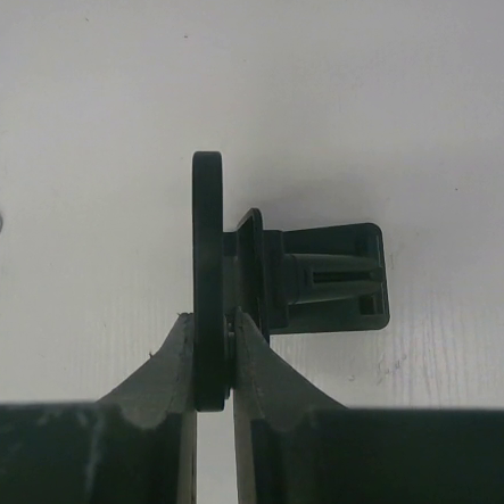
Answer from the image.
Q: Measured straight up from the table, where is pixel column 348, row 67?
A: It's 0.0 inches up.
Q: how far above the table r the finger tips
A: The drop is 6.6 inches.
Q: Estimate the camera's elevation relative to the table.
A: The camera is at 12.3 inches.
